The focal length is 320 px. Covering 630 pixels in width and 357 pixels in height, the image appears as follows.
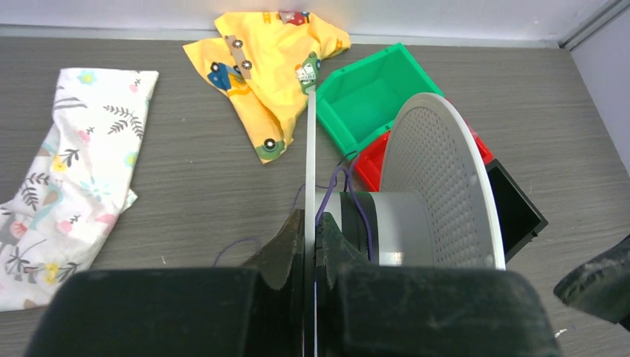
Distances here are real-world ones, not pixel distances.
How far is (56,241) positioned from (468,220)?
0.437m

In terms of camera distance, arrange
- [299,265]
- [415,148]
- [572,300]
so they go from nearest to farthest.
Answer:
[299,265]
[572,300]
[415,148]

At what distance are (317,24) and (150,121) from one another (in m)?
0.323

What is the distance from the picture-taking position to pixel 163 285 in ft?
0.106

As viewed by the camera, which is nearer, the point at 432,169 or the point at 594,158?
the point at 432,169

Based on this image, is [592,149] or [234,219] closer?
[234,219]

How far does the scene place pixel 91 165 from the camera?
43.3cm

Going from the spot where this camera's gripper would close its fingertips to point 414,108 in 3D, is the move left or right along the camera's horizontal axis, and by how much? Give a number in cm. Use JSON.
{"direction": "right", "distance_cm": 6.0}

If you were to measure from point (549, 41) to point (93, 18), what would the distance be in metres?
0.942

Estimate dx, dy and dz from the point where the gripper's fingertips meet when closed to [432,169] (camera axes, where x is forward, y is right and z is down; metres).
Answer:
(0.017, 0.064, -0.024)

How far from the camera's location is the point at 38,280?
355mm

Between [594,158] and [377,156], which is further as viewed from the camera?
[594,158]

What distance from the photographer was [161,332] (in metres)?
0.030

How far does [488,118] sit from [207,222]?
0.542 m

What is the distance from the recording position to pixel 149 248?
428mm

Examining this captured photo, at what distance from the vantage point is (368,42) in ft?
2.070

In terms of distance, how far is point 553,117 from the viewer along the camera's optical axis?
0.647m

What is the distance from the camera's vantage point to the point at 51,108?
1.531ft

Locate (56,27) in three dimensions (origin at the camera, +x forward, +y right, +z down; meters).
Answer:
(0.522, -0.424, -0.252)

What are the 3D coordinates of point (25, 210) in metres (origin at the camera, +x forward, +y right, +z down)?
(0.394, -0.359, 0.038)

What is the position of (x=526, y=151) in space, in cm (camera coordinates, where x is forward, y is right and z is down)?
(60.4, 40.1, -5.5)

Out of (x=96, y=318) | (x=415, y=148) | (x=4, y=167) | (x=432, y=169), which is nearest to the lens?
(x=96, y=318)

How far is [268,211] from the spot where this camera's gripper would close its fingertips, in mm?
333

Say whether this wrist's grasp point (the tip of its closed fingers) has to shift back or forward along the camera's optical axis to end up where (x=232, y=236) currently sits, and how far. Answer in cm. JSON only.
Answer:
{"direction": "forward", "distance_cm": 30.4}

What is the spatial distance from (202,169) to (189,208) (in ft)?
0.203

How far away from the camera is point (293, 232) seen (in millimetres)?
110

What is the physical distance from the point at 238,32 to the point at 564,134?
0.661 meters
